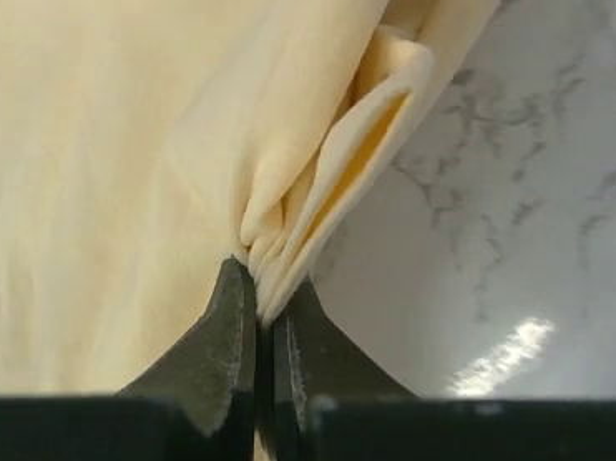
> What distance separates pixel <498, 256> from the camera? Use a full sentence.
Pixel <498, 256> appears at a camera distance of 18.3 centimeters.
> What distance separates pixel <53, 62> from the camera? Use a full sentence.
Pixel <53, 62> appears at a camera distance of 21.8 centimeters.
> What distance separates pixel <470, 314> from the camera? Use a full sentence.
Pixel <470, 314> appears at a camera distance of 19.1 centimeters.
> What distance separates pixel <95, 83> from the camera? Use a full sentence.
Pixel <95, 83> appears at a camera distance of 21.1 centimeters.
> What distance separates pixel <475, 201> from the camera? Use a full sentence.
Pixel <475, 201> appears at a camera distance of 18.3 centimeters.
